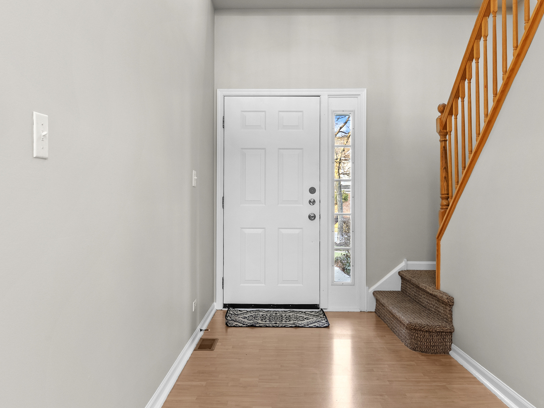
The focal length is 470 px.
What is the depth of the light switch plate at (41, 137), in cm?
121.1
